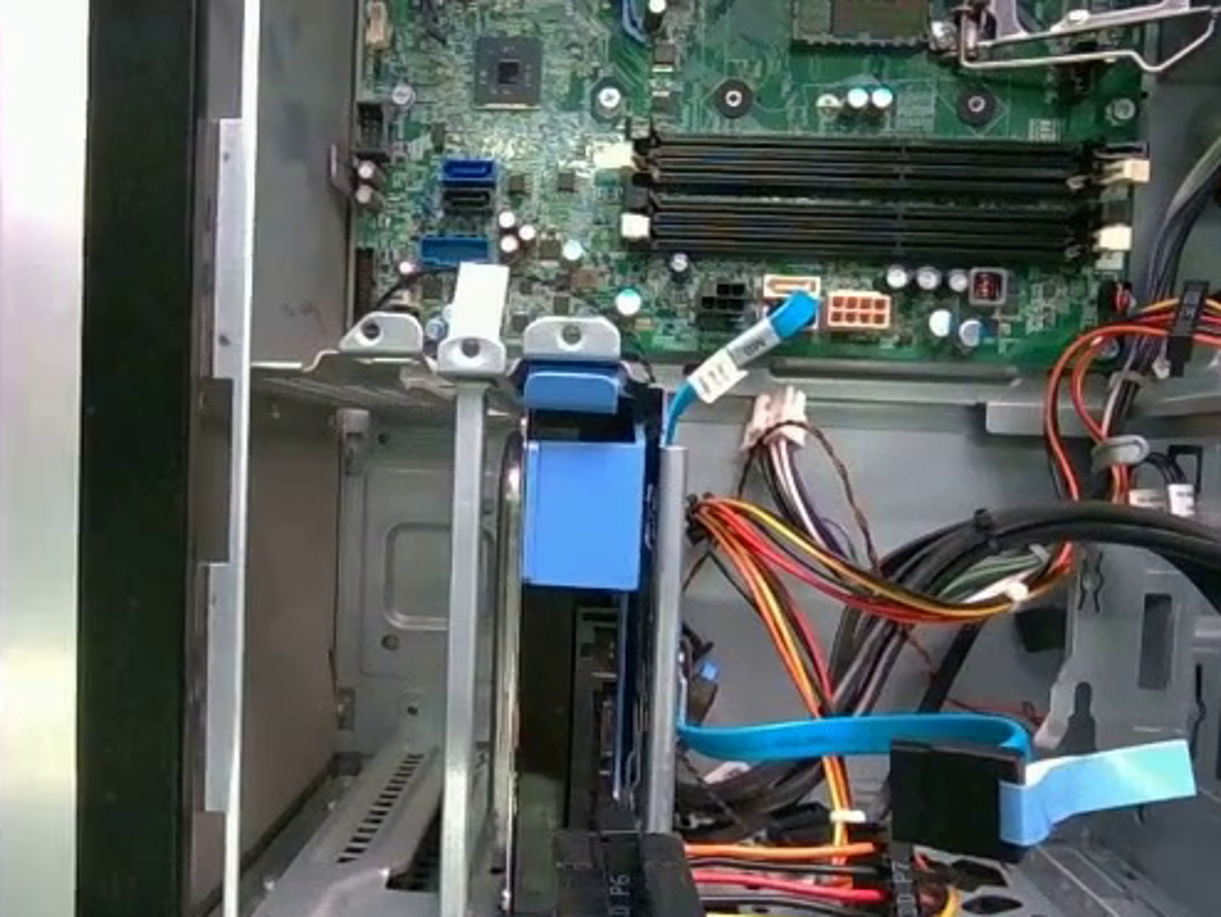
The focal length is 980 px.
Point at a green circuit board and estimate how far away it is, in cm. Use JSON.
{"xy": [545, 11], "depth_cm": 31.2}
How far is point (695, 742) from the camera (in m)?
0.230
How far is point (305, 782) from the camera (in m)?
0.286
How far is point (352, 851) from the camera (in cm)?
23.8
